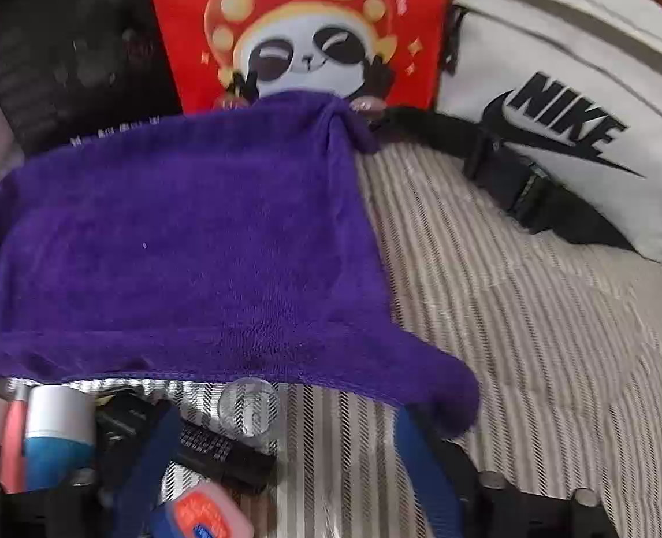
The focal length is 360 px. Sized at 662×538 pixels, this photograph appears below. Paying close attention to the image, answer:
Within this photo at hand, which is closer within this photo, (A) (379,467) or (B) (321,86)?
(A) (379,467)

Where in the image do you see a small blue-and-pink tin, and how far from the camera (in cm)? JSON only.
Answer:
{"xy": [202, 528], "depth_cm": 10.1}

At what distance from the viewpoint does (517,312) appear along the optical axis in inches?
7.37

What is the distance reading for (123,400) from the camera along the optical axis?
0.436 ft

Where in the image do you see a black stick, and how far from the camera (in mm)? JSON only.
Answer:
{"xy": [222, 453], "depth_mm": 125}

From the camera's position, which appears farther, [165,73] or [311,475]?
[165,73]

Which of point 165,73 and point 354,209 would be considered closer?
point 354,209

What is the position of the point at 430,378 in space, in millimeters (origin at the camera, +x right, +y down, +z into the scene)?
(41, 43, 136)

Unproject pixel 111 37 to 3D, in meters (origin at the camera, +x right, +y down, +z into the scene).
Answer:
(-0.182, -0.215, 0.221)

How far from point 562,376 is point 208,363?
7.30 inches

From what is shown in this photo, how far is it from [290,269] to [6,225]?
283 millimetres

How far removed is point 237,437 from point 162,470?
6.9 cm

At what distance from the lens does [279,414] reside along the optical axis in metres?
0.15

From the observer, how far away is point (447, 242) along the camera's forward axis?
0.22 meters

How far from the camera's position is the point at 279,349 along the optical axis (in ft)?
0.45

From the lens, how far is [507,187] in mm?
231

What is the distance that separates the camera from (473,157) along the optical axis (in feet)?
0.82

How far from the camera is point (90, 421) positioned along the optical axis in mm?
125

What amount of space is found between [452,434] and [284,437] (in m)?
0.08
